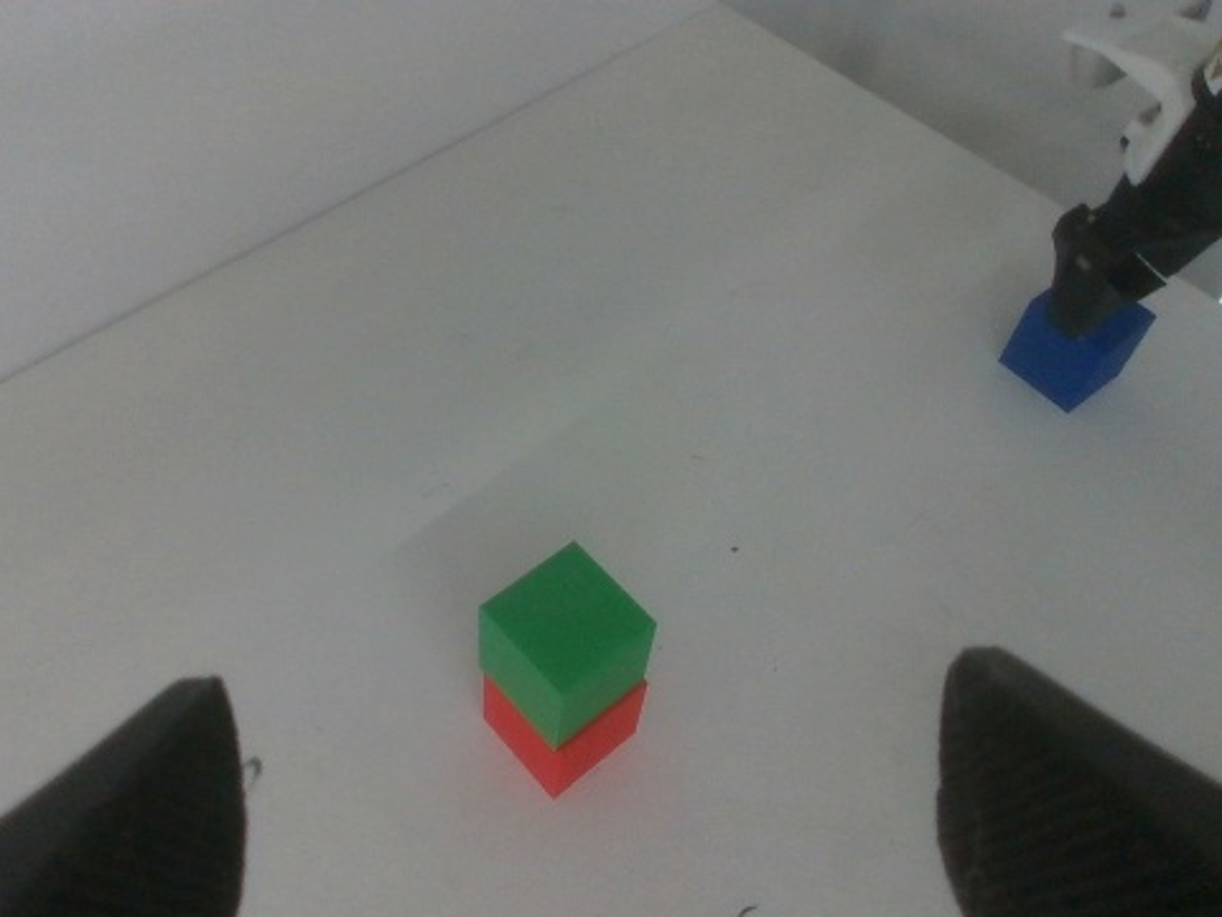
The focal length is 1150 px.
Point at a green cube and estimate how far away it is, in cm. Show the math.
Position in the image: (568, 632)
Endpoints: (515, 584), (616, 699)
Span in the image = sqrt((616 - 515)^2 + (699 - 584)^2) = 153 px
Actual span: about 6.1 cm
Distance from the camera = focal length * actual span / span in the image = 1150 * 6.1 / 153 = 45.8 cm
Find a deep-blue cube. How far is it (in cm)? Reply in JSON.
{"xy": [1065, 368], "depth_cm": 63.5}
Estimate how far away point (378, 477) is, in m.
0.627
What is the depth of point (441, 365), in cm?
67.7
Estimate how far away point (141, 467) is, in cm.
62.8
